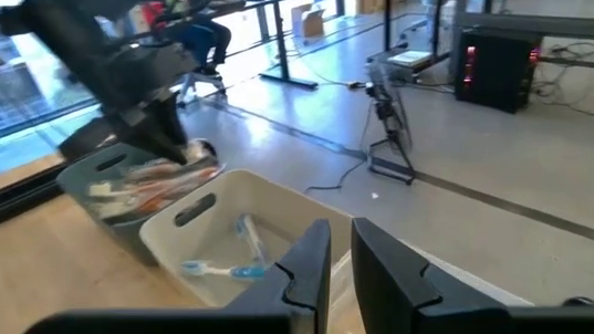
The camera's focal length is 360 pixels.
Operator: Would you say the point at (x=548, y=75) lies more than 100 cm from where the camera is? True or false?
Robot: True
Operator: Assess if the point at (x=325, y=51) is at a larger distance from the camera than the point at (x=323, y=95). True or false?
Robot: True
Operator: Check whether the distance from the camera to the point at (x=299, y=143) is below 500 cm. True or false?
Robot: True
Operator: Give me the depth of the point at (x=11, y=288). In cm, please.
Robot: 42 cm from the camera.
